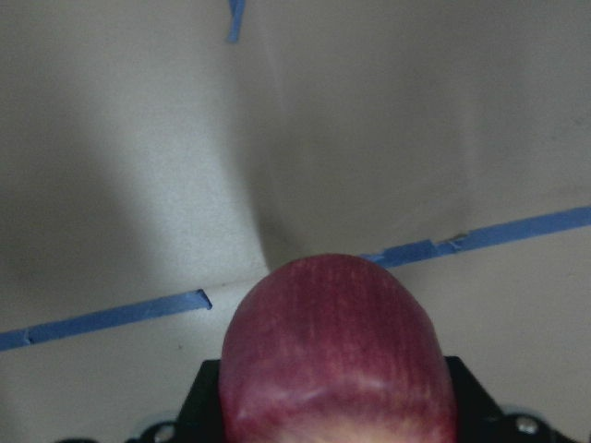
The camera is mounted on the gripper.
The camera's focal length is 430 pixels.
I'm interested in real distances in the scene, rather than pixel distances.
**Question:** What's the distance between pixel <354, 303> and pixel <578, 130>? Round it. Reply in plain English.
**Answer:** Pixel <354, 303> and pixel <578, 130> are 11 centimetres apart.

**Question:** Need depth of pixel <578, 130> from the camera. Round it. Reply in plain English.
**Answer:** The distance from the camera to pixel <578, 130> is 16 centimetres.

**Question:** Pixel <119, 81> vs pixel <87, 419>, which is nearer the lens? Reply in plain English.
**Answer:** Comparing how far pixel <119, 81> and pixel <87, 419> are from the camera, the nearer is pixel <119, 81>.

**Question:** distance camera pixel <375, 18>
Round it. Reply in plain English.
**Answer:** Pixel <375, 18> sits 14 centimetres from the camera.

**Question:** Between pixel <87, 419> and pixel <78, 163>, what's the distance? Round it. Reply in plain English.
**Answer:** Straight-line distance, pixel <87, 419> to pixel <78, 163>: 14 centimetres.

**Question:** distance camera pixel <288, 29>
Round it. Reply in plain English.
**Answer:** Pixel <288, 29> sits 15 centimetres from the camera.

